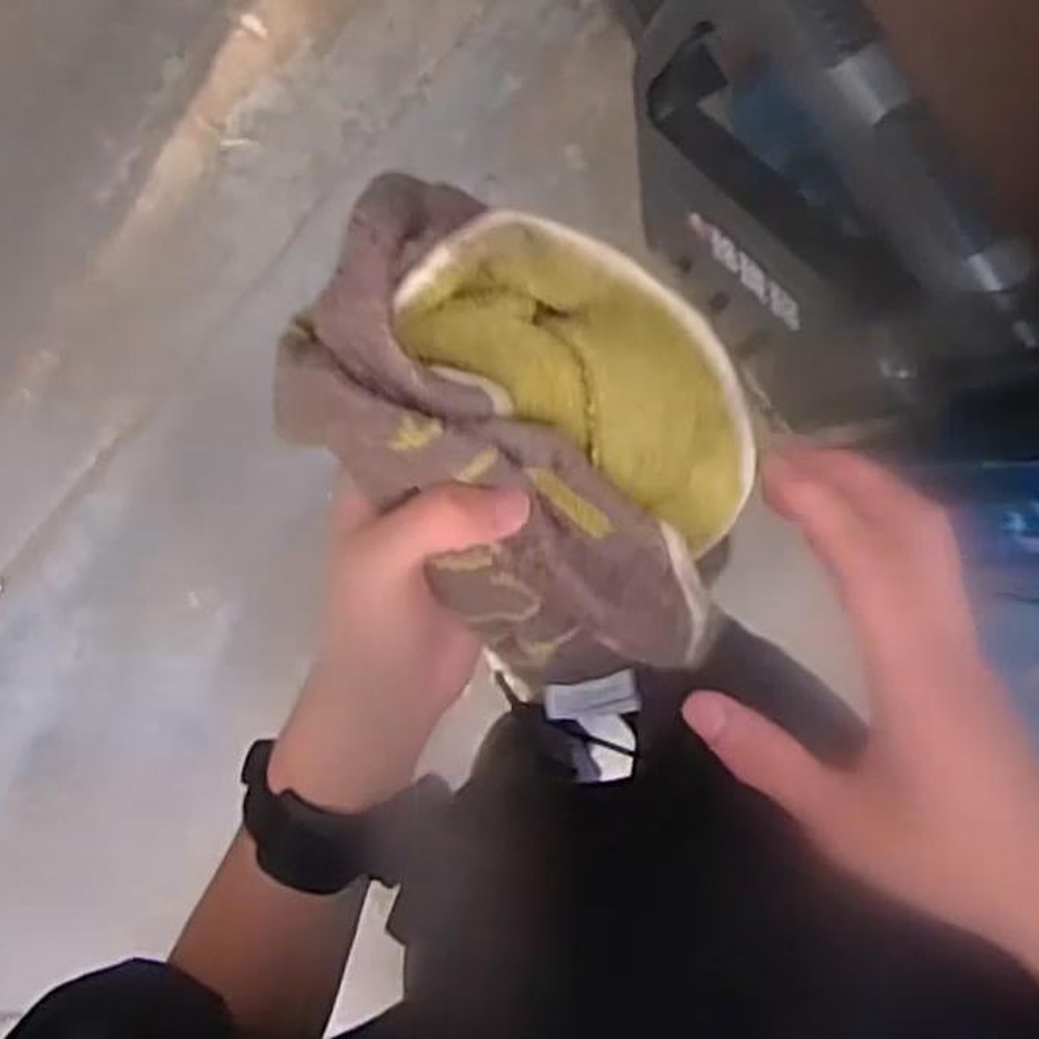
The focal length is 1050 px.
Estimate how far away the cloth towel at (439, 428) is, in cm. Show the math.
Endpoints: (373, 178), (665, 668)
Real size ≈ 16.9 cm
Size in the image = √((665 − 373)² + (668 − 178)²) = 570 px
Distance = focal length × real size ÷ size in the image = 1050 × 16.9 ÷ 570 = 31.1 cm
